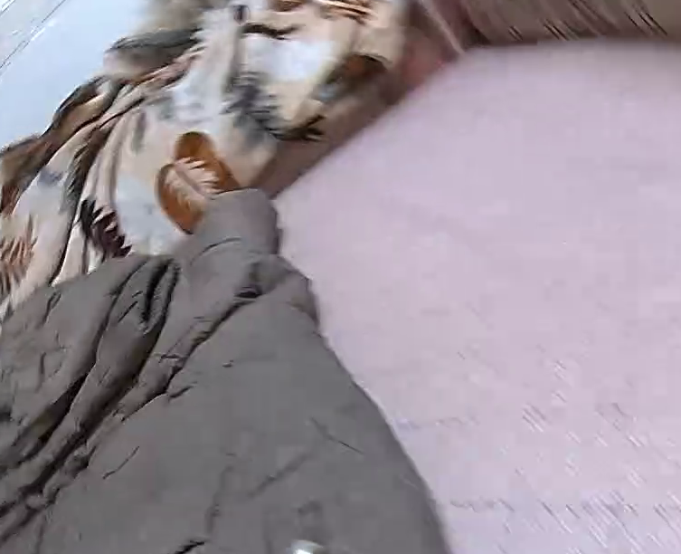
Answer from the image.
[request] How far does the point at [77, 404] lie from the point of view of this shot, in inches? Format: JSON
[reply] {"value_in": 15.1}
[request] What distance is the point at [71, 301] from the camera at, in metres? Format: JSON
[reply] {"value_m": 0.494}
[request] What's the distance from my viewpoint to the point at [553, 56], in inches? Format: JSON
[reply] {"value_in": 19.9}
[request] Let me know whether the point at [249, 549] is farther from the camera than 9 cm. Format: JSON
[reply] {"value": true}
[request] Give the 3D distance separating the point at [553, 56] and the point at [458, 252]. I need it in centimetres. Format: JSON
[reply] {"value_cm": 33.3}
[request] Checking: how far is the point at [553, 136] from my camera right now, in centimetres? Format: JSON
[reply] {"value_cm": 34.3}
